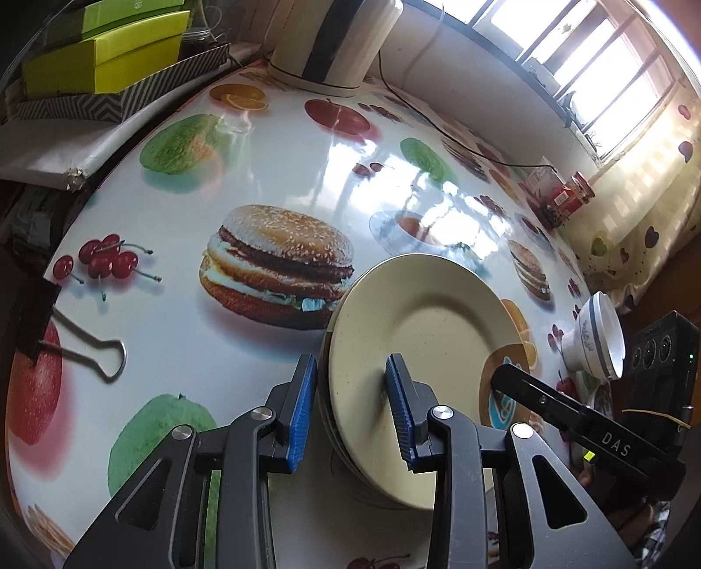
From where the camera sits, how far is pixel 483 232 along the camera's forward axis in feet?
0.908

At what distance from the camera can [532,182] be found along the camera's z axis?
0.483 metres

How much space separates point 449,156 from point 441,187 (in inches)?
4.37

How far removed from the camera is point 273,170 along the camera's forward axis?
0.188 meters

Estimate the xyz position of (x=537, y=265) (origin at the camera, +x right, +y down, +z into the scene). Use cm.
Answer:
(26.9, -4.1, 31.5)

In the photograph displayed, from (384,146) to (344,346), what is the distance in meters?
0.249

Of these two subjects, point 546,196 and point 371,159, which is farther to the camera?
point 546,196

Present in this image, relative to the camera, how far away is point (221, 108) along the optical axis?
0.202 metres

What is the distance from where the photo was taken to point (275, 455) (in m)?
0.064

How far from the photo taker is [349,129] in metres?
0.262

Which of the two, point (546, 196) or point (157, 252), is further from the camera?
point (546, 196)

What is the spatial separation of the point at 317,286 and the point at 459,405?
0.111 meters

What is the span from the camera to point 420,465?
0.213 feet

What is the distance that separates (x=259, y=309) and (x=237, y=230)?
5.5cm

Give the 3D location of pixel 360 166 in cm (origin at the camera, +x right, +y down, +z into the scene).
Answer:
(1.2, -12.1, 23.4)

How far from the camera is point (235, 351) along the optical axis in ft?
0.414

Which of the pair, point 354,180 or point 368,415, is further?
point 354,180
